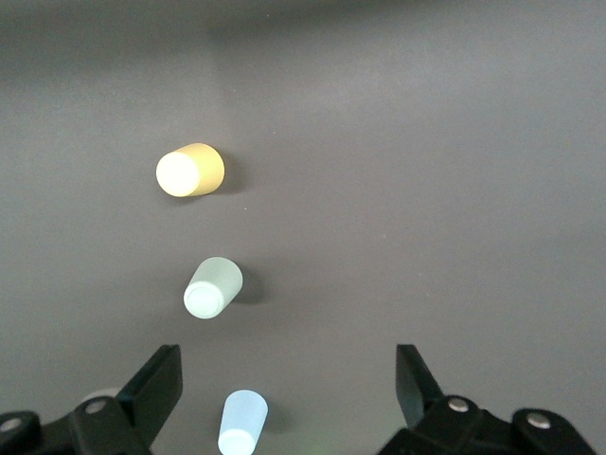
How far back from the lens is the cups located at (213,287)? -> 50.3 centimetres
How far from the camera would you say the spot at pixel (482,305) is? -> 59.3 centimetres
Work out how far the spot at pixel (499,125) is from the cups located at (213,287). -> 46.8 centimetres
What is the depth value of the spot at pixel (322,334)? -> 60.8 centimetres
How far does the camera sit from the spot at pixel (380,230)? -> 56.5 centimetres
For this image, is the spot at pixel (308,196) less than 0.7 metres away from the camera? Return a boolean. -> True
